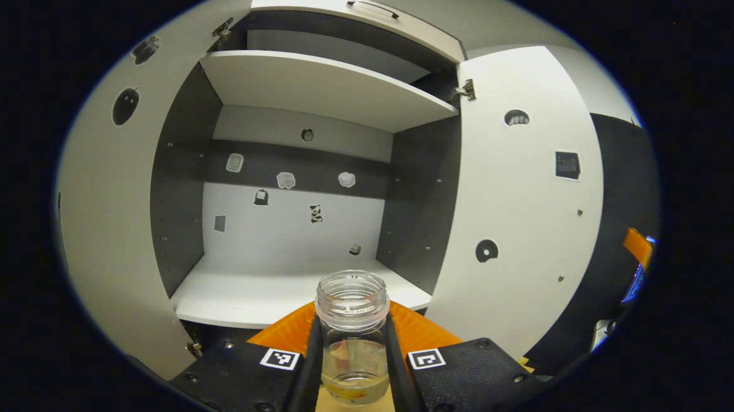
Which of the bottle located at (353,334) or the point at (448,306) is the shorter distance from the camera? the bottle located at (353,334)
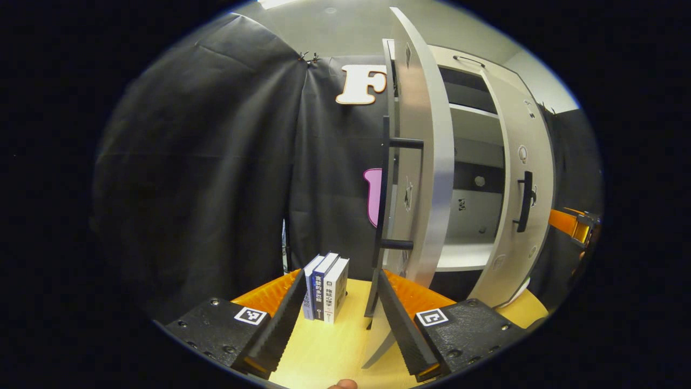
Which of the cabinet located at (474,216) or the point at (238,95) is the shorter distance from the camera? the point at (238,95)
